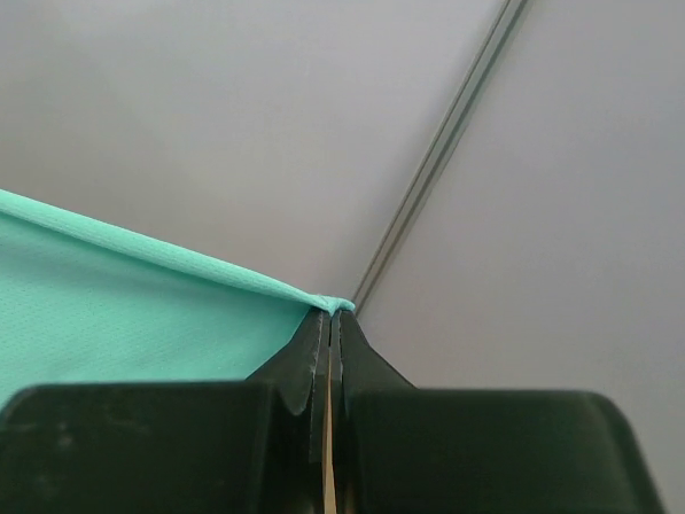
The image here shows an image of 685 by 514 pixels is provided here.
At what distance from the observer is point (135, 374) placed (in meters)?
0.16

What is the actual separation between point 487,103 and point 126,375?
664 mm

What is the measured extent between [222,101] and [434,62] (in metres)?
0.34

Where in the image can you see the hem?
(142, 247)

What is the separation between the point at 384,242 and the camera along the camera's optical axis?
0.87 metres

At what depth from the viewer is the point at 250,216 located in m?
0.82

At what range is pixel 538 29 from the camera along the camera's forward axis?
0.60 metres

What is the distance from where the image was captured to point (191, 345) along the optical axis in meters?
0.16

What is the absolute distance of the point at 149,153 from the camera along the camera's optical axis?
733 millimetres

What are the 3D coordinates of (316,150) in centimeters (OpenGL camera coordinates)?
(-4.5, 18.0, -76.2)

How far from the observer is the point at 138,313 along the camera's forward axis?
0.16 metres

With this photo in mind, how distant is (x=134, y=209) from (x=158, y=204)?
0.04 metres

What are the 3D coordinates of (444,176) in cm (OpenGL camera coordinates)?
(17.0, 13.5, -75.3)

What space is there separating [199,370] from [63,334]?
1.93 inches

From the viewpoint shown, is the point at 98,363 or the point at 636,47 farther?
the point at 636,47

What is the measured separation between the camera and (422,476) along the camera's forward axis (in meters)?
0.03

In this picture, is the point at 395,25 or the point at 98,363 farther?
the point at 395,25
